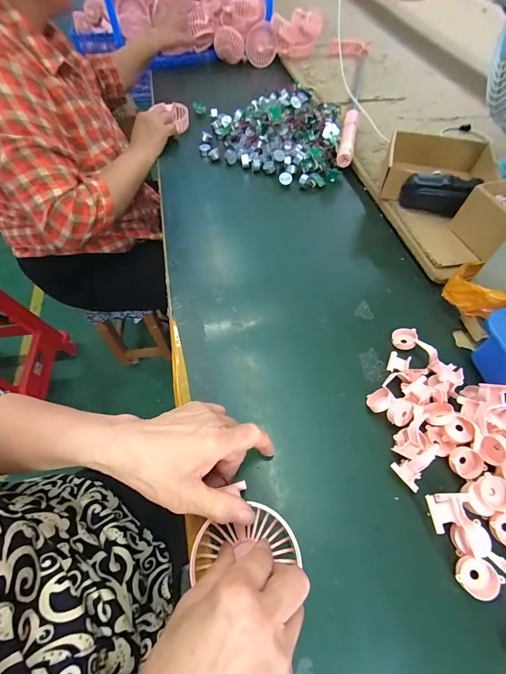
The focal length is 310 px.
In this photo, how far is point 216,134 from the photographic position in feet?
2.283

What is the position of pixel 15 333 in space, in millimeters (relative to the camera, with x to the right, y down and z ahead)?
(-850, -11, 1100)

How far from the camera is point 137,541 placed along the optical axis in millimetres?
357

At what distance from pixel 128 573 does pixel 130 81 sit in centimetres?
119.3

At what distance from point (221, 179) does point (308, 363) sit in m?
0.443

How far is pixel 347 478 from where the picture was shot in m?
0.313

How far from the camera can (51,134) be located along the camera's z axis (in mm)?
502

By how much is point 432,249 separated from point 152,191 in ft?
2.503

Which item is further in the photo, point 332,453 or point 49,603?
point 332,453

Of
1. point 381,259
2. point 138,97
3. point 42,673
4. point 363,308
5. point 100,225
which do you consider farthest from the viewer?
point 138,97

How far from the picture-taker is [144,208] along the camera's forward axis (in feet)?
2.458

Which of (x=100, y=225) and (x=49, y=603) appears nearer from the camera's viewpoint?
(x=49, y=603)

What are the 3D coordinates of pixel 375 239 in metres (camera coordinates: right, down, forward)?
(0.201, -0.160, 0.506)

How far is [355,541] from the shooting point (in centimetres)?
28.5

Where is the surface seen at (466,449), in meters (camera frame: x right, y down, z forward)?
(0.210, 0.111, 0.304)

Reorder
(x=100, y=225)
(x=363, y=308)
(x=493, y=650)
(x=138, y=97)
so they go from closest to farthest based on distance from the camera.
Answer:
(x=493, y=650) < (x=363, y=308) < (x=100, y=225) < (x=138, y=97)

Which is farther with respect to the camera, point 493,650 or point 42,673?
point 493,650

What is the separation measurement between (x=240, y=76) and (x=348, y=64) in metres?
0.304

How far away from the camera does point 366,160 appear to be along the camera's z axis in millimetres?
595

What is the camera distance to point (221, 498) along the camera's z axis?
0.832 feet

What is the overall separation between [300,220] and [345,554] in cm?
46.5

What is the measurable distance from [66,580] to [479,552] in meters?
0.349

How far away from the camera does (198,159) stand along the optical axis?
0.641 metres
